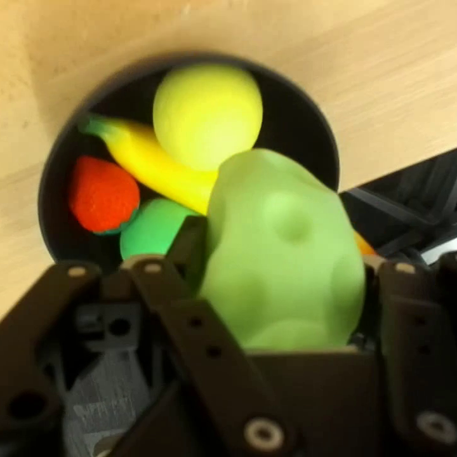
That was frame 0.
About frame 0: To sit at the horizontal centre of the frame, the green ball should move right.
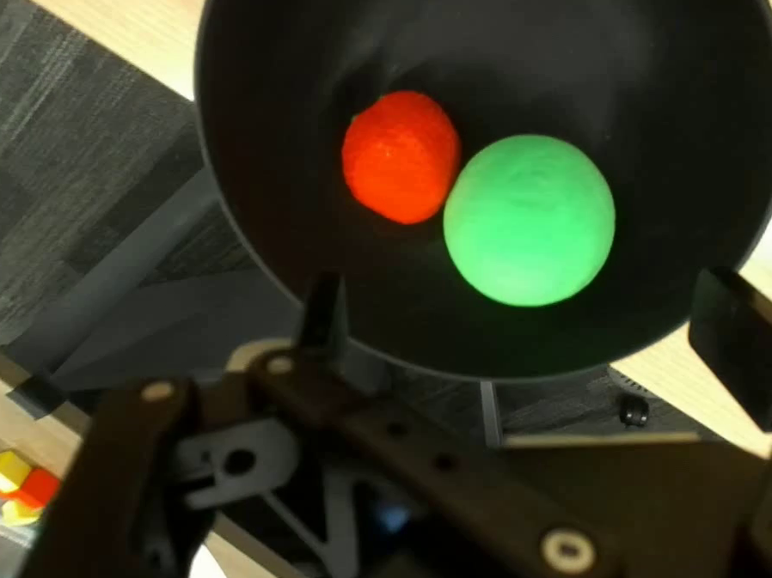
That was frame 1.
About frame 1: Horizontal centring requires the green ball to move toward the left.
